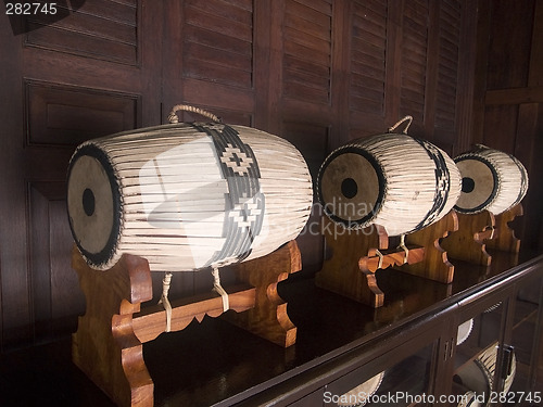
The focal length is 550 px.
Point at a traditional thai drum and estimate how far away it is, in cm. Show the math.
Position in the image: (187, 195)
Edges: (67, 202), (311, 189)
Apparent size = √((311 − 67)² + (202 − 189)²) = 244 px
Actual size ≈ 42.5 cm
Depth = focal length × actual size ÷ apparent size = 550 × 42.5 ÷ 244 = 95.8 cm
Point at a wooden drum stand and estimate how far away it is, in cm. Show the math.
Position in the image: (379, 256)
Edges: (317, 272), (456, 229)
Apparent size = √((456 − 317)² + (272 − 229)²) = 145 px
Actual size ≈ 40.3 cm
Depth = focal length × actual size ÷ apparent size = 550 × 40.3 ÷ 145 = 152.9 cm
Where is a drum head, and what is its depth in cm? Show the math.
Position in the image: (93, 204)
Edges: (88, 144), (98, 266)
Apparent size = √((98 − 88)² + (266 − 144)²) = 122 px
Actual size ≈ 21.2 cm
Depth = focal length × actual size ÷ apparent size = 550 × 21.2 ÷ 122 = 95.6 cm
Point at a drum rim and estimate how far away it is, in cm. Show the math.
Position in the image: (116, 204)
Edges: (95, 144), (104, 264)
Apparent size = √((104 − 95)² + (264 − 144)²) = 120 px
Actual size ≈ 20.6 cm
Depth = focal length × actual size ÷ apparent size = 550 × 20.6 ÷ 120 = 94.4 cm
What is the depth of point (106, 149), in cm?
93.9
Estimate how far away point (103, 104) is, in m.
1.27
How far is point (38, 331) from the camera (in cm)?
122.9
